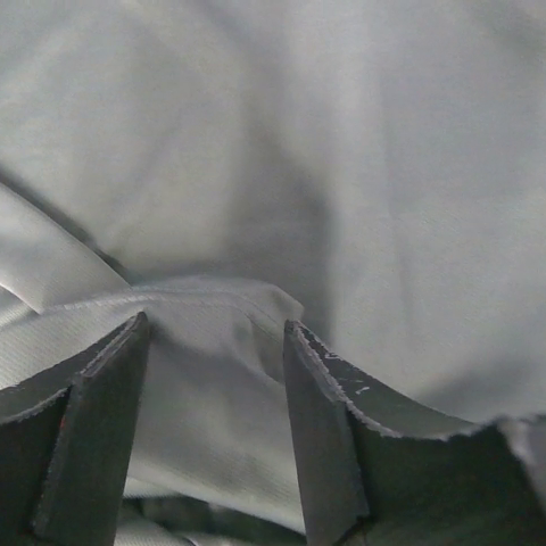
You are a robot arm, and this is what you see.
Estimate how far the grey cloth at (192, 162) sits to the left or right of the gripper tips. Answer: 0.5 in left
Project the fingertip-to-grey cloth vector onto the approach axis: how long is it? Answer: approximately 3.0 in
